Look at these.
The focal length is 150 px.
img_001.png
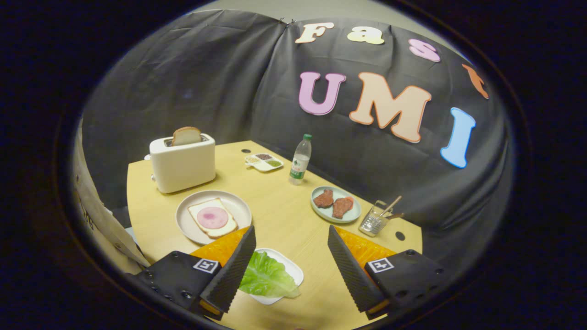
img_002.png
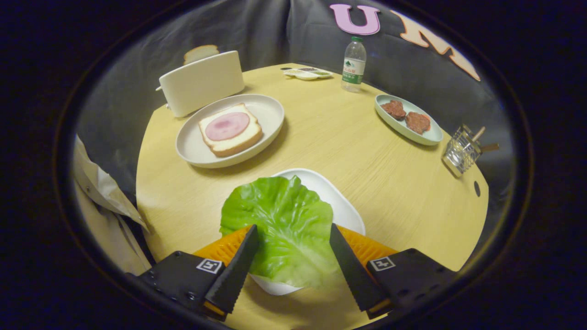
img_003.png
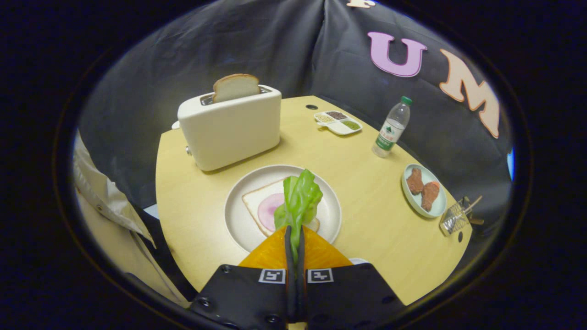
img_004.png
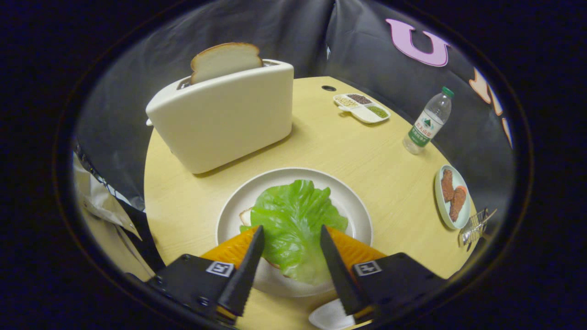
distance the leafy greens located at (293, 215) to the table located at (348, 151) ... 21.1 cm.
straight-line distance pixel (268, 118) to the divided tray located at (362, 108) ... 30.3 cm.
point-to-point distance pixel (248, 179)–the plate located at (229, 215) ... 8.4 cm.
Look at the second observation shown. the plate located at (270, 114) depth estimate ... 27.1 cm.
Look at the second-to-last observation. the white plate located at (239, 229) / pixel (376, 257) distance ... 27.4 cm.
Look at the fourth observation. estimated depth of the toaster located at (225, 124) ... 17.2 cm.
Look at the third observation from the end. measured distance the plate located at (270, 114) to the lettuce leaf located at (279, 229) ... 23.5 cm.
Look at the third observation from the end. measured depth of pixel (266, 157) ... 22.9 cm.
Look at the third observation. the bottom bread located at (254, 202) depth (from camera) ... 25.1 cm.
